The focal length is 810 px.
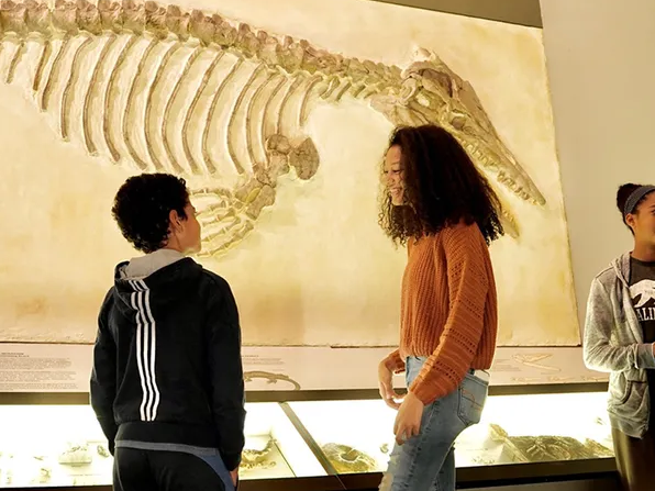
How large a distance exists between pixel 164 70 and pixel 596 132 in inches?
107

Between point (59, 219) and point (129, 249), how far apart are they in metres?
0.37

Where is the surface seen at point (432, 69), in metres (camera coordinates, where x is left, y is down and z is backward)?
(-0.63, -1.06, -4.85)

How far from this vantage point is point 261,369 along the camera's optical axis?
393 centimetres

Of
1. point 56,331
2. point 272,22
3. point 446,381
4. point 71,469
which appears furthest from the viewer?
point 272,22

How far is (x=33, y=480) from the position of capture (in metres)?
2.91

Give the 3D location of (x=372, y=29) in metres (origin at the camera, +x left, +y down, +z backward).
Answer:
(-0.27, -1.30, -4.81)

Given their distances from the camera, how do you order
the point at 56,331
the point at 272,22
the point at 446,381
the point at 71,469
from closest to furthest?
the point at 446,381 → the point at 71,469 → the point at 56,331 → the point at 272,22

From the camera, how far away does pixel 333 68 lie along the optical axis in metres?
4.56

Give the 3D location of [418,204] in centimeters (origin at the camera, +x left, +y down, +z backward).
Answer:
(-29, -13, -261)

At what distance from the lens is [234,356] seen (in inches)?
89.0

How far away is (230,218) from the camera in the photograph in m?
4.15

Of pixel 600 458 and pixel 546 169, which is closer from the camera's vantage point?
pixel 600 458

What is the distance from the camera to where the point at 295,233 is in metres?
4.31

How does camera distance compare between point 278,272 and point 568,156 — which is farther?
point 568,156

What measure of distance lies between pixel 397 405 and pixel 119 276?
980 mm

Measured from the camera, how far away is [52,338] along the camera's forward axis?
3.72 meters

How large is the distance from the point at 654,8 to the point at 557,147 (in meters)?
1.02

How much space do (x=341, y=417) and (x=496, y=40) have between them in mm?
2728

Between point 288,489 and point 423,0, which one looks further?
point 423,0

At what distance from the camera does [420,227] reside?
8.73 feet

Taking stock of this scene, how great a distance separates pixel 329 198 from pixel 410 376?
6.56ft

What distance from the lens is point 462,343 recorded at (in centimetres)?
237
